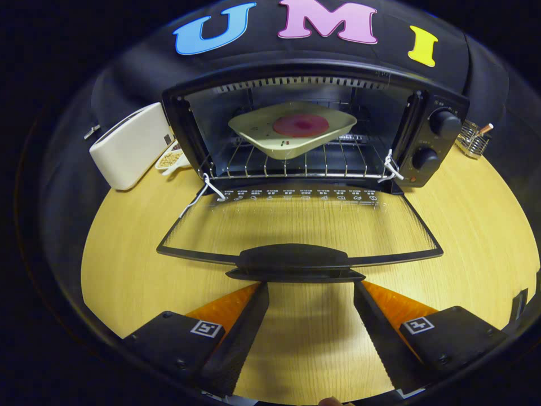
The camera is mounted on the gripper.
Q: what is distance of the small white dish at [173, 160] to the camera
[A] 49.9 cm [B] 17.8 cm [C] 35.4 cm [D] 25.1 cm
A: [C] 35.4 cm
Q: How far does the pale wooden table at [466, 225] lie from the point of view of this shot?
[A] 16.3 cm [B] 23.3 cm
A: [A] 16.3 cm
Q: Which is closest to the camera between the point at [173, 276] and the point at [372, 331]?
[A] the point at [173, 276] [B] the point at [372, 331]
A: [B] the point at [372, 331]
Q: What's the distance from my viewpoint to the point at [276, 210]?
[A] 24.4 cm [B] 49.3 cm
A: [A] 24.4 cm
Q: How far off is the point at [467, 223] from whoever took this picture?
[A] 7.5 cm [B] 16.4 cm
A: [B] 16.4 cm
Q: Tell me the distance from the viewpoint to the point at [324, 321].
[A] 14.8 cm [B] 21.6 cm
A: [A] 14.8 cm
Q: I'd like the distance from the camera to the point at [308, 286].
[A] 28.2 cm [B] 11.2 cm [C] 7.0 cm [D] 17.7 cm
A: [D] 17.7 cm
